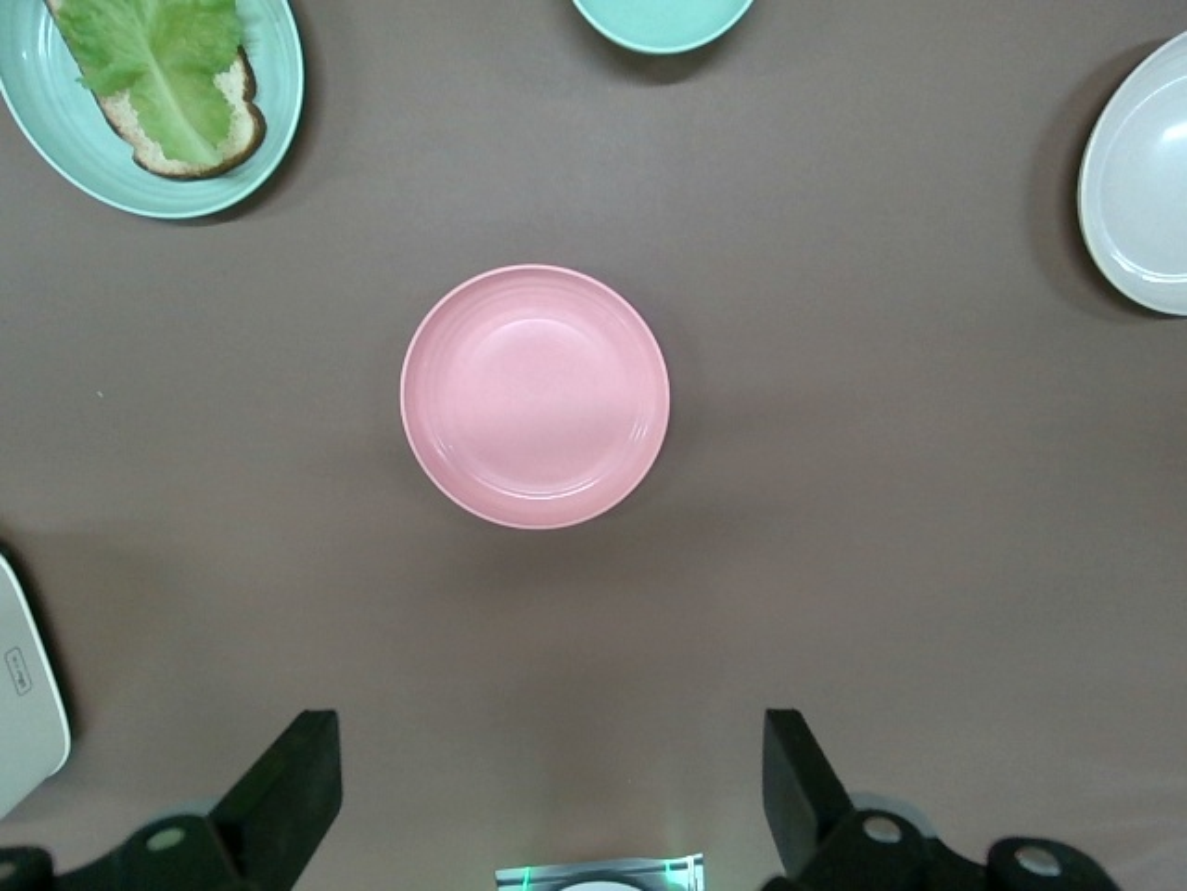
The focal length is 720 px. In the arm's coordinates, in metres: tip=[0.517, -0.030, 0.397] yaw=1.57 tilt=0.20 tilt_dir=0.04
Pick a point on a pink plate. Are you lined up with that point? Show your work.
Pink plate: pixel (533, 388)
Spot straight below the gripper: (580, 388)
Gap right in the image ≈ -0.036 m
Gap up in the image ≈ 0.001 m
Image right, in the arm's axes = (cos(yaw), sin(yaw)) = (cos(1.57), sin(1.57)) = (0.001, 1.000)
Image up, in the arm's axes = (-sin(yaw), cos(yaw)) = (-1.000, 0.001)
Move = gap right × image right + gap up × image up = -0.036 × (0.001, 1.000) + 0.001 × (-1.000, 0.001) = (-0.001, -0.036) m
Goal = tip + move = (0.517, -0.030) + (-0.001, -0.036) = (0.516, -0.066) m
Length of the move = √((-0.001)² + (-0.036)²) = 0.036 m
Lined up (within 0.02 m)? 0.036 ≥ 0.02, so no
